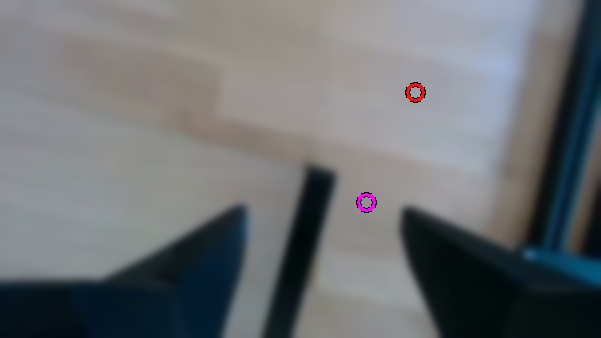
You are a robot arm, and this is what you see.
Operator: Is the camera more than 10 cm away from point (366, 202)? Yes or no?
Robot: yes
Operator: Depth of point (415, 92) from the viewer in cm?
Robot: 28.6
